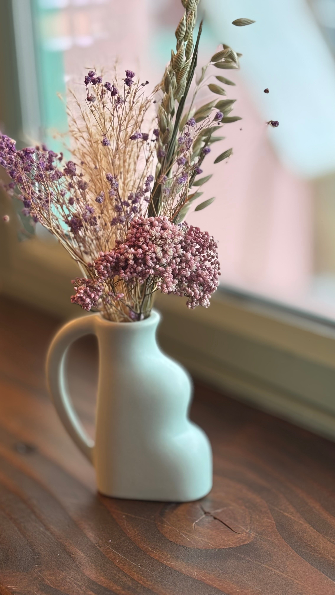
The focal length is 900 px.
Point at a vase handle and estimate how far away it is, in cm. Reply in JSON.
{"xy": [62, 384], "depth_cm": 70.4}
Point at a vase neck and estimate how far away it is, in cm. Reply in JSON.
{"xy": [128, 336], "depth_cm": 65.2}
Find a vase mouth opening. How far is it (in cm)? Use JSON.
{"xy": [132, 323], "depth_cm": 64.9}
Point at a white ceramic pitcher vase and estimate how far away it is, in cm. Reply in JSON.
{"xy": [134, 413], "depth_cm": 66.0}
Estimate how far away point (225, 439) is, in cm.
78.5
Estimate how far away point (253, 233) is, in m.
0.84
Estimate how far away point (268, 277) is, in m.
0.84
